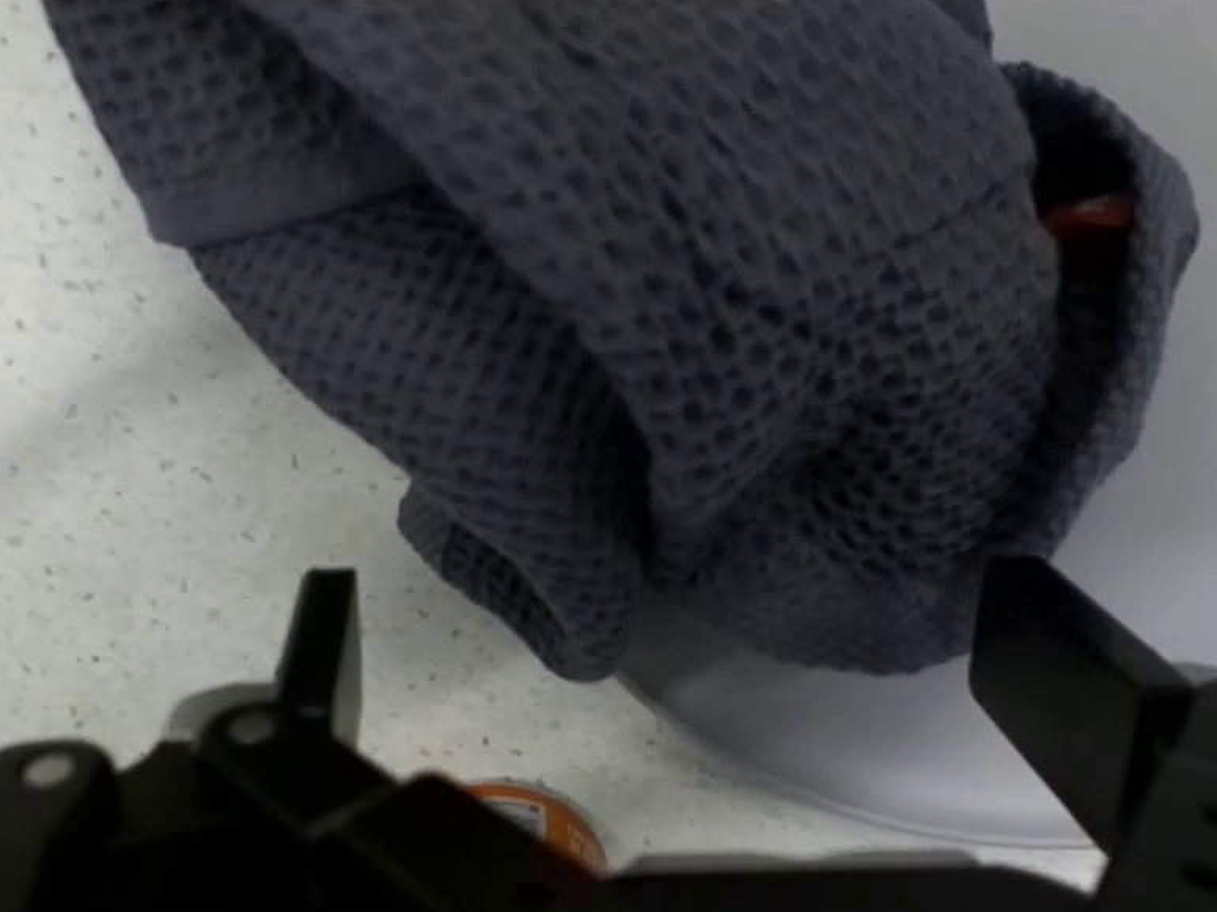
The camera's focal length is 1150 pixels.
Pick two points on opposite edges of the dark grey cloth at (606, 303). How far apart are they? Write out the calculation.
True size ≈ 14.5 cm
Opposite edges: (224, 303), (1172, 303)
Size in pixels = 1172 - 224 = 948 px
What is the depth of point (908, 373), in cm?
15.6
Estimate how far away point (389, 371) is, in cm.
16.2
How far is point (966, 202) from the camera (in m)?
0.15
